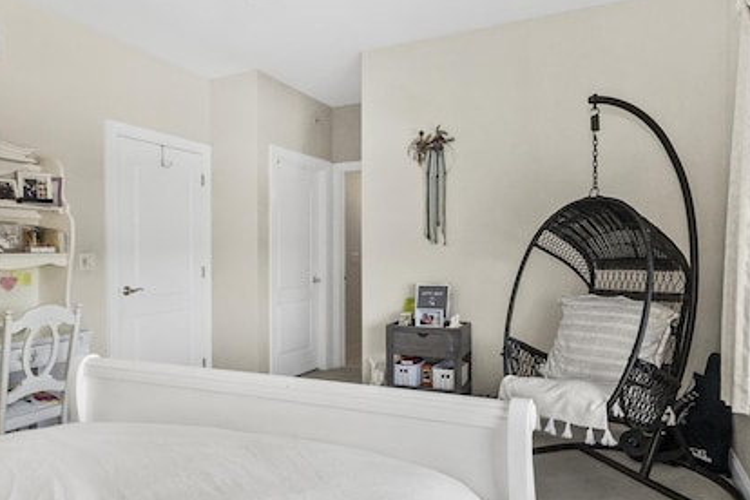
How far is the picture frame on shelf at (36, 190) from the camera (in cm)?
289.6
